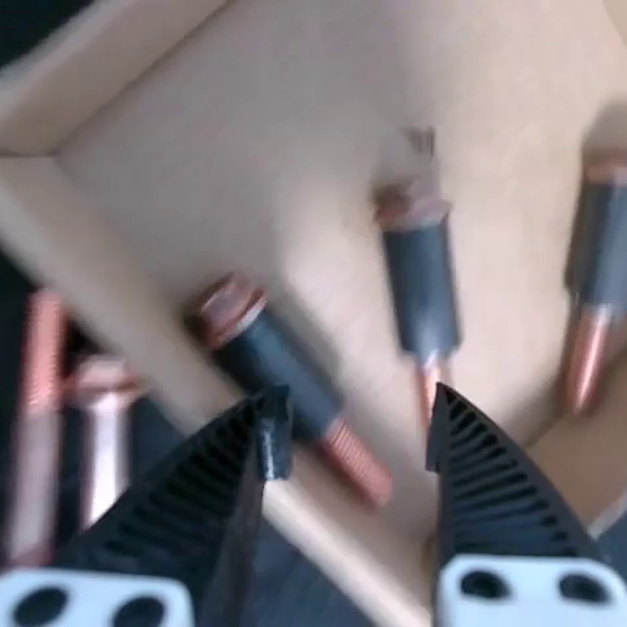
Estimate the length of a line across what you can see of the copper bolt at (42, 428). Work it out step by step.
Physical span ≈ 1.1 cm
Edges: (15, 426), (59, 430)
Span in the image = √((59 - 15)² + (430 - 426)²) = 44 px
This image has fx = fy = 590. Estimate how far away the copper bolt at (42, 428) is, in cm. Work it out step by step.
Distance = focal length × physical span / span in the image = 590 × 1.1 / 44 = 14.8 cm
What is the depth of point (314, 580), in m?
0.184
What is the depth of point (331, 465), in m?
0.170
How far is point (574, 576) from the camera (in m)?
0.080
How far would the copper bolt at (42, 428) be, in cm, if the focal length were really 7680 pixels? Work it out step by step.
Distance = focal length × physical span / span in the image = 7680 × 1.1 / 44 = 192.0 cm
